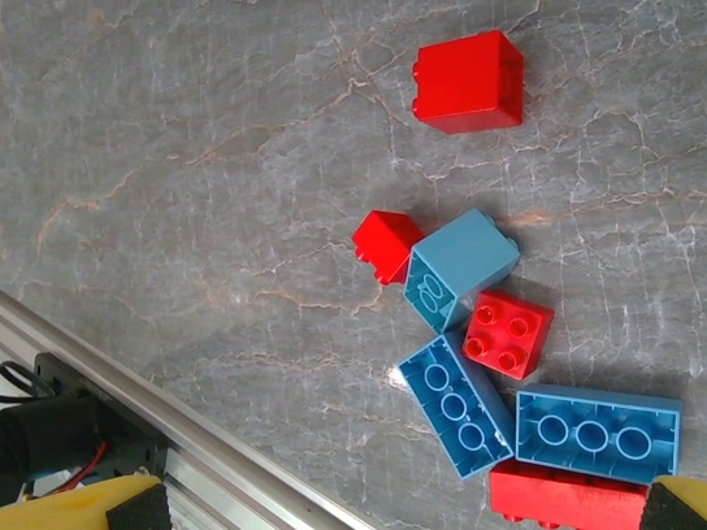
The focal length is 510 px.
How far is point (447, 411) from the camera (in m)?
0.243
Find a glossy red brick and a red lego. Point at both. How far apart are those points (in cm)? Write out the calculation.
Glossy red brick: at (551, 496), depth ≈ 21.1 cm
Red lego: at (471, 87), depth ≈ 21.4 cm
Gap in the image plane ≈ 17.6 cm
Depth gap = 21.4 - 21.1 = 0.3 cm
Total distance = sqrt(gap in the image plane^2 + depth gap^2) = sqrt(17.6^2 + 0.3^2) = 17.6 cm
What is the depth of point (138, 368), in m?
0.416
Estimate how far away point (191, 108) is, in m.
0.354
